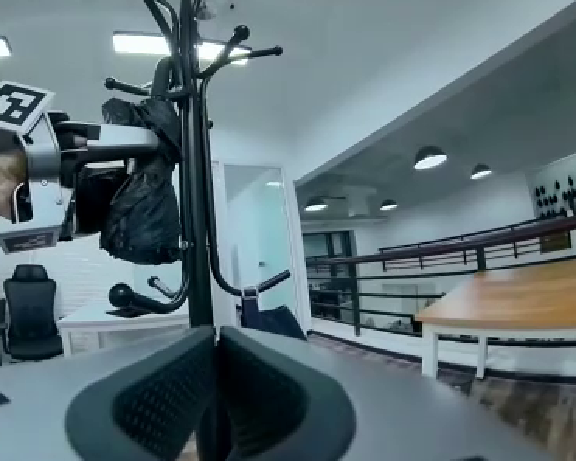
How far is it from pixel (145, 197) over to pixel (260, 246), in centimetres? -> ~359.0 cm
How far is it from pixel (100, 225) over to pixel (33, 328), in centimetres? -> ~291.7 cm
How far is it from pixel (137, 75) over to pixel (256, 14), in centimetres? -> ~170.3 cm
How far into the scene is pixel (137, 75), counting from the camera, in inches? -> ~85.7 in
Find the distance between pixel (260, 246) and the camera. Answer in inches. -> ~148.2 in
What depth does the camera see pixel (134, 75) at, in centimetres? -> ~215.8 cm
